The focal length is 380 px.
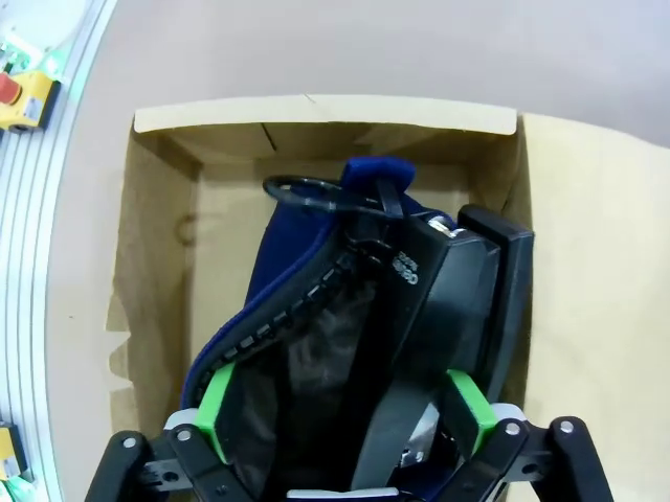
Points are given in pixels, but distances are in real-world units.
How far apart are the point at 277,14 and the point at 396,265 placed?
0.776 feet

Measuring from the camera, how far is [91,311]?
0.236m

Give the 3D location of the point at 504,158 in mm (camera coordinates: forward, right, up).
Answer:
(169, 82, 49)

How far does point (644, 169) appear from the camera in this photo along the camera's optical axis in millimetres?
144

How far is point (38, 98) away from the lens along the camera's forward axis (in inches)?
14.36

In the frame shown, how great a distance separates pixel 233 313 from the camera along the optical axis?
0.230m

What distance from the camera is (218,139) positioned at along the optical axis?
0.594 feet

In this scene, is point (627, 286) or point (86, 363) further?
point (86, 363)

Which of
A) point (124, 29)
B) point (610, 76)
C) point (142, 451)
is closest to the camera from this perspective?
point (142, 451)

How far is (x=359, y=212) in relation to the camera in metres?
0.132

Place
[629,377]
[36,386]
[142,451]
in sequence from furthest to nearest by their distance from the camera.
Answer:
[36,386] > [629,377] > [142,451]

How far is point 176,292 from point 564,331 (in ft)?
0.682

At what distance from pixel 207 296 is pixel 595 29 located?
1.264 feet

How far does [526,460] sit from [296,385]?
3.36 inches

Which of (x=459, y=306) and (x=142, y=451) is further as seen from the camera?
(x=459, y=306)

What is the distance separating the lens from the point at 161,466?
0.305 feet

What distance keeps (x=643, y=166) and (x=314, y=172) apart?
19.2 centimetres

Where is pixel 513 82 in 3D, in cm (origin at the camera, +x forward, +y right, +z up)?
(23.4, 12.9, 12.8)

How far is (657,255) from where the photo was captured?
0.141 metres

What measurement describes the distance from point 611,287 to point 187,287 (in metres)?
0.237

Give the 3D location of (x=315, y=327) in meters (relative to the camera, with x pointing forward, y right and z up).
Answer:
(0.137, -0.007, -0.025)

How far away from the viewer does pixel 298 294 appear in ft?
0.423

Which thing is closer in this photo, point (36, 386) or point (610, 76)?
point (610, 76)
